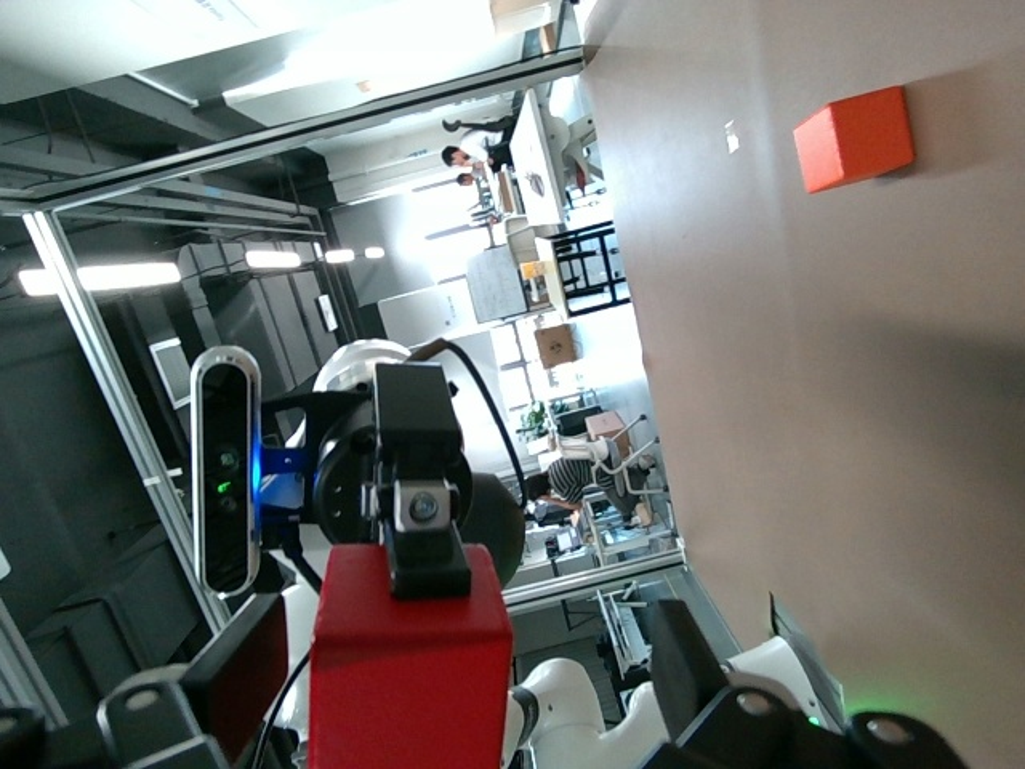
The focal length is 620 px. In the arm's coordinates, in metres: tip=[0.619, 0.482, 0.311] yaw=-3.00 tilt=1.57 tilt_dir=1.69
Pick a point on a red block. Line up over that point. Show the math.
Red block: pixel (856, 140)
Spot straight below the gripper: (495, 607)
Offset right in the image ≈ -0.129 m (measured in the arm's xy plane; from this camera angle, the point appears right of the landing spot)
Offset up in the image ≈ -0.242 m (measured in the arm's xy plane; from this camera angle, the point appears above the landing spot)
Image right, in the arm's axes = (cos(yaw), sin(yaw)) = (cos(-3.00), sin(-3.00)) = (-0.990, -0.141)
Image up, in the arm's axes = (-sin(yaw), cos(yaw)) = (0.141, -0.990)
Move = offset right × image right + offset up × image up = -0.129 × (-0.990, -0.141) + (-0.242) × (0.141, -0.990) = (0.094, 0.258) m
New position = tip + move = (0.619, 0.482) + (0.094, 0.258) = (0.713, 0.740) m
Distance to move = √(0.094² + 0.258²) = 0.275 m
Already lined up (within 0.02 m)? 0.275 ≥ 0.02, so no
